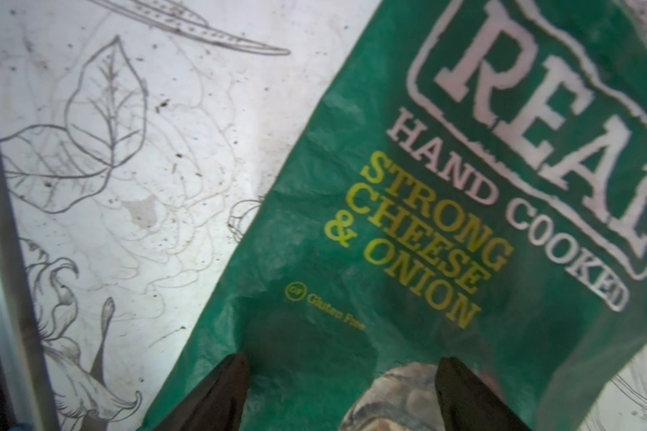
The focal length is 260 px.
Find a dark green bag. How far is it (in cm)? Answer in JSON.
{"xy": [489, 218], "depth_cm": 10.2}
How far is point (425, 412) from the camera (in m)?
0.110
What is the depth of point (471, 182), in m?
0.100
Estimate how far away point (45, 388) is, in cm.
10.9
